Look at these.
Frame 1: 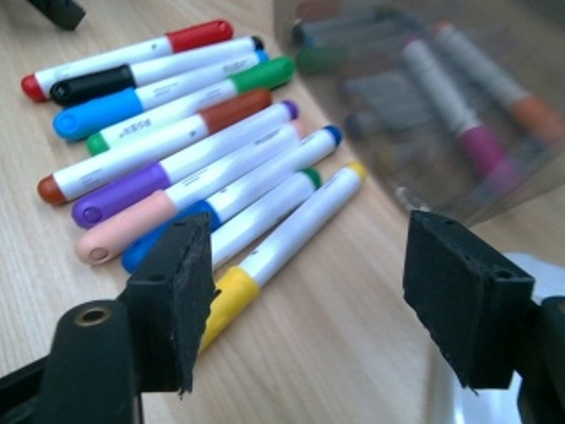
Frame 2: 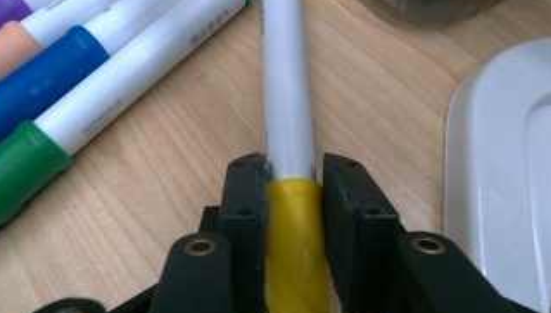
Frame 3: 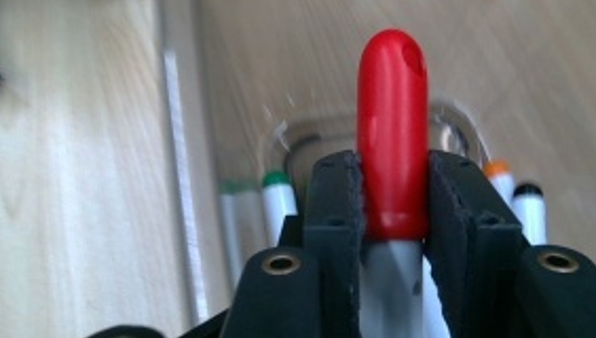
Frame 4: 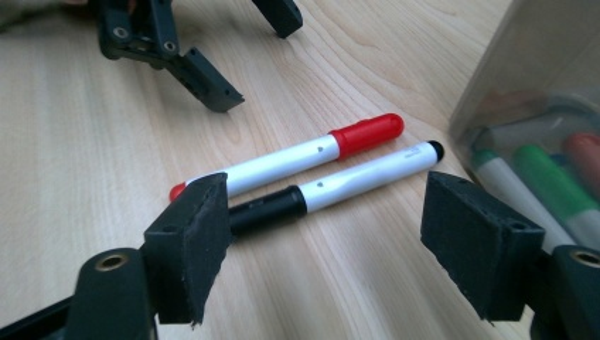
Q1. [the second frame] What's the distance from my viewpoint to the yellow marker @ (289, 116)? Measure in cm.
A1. ~9.5 cm

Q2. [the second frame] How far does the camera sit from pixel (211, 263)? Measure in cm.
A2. ~6.2 cm

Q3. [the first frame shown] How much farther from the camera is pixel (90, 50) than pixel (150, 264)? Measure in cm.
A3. ~17.9 cm

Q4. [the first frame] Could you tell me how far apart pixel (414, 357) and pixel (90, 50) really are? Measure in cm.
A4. ~26.9 cm

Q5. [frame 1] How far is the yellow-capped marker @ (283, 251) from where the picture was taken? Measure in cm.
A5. ~17.8 cm

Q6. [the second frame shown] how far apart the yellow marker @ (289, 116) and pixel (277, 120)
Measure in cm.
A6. ~0.3 cm

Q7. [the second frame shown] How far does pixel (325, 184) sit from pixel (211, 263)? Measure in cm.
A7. ~3.6 cm

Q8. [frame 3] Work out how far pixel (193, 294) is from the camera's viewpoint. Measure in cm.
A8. ~22.3 cm

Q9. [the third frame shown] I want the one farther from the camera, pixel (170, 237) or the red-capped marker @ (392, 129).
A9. pixel (170, 237)

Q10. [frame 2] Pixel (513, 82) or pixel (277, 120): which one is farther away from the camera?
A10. pixel (513, 82)

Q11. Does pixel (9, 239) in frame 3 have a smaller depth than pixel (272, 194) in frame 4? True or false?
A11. false

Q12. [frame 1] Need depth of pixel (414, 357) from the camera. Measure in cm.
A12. ~17.0 cm

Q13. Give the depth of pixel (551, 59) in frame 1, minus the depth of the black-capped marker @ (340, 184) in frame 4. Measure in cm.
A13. -4.5 cm

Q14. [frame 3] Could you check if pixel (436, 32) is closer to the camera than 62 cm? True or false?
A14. true

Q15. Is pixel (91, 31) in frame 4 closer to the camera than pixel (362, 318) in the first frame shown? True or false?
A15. false

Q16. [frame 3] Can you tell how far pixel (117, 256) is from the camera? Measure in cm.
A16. ~22.9 cm

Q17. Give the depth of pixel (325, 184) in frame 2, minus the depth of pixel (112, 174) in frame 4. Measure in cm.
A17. -7.7 cm

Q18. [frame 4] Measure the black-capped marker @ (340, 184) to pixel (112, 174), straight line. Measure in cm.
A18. ~12.2 cm

